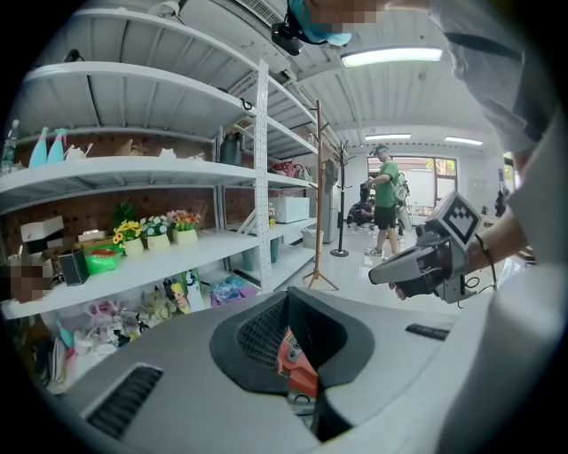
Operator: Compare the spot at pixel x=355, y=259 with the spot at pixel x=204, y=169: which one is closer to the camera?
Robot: spot at pixel x=204, y=169
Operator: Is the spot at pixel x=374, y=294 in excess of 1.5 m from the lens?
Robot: No
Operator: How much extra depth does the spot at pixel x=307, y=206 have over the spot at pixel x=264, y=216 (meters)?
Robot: 0.68
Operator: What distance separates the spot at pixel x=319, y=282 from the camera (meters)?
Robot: 1.33
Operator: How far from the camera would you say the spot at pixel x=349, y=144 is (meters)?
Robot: 4.33
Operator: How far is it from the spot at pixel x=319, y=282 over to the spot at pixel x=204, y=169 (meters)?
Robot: 1.36
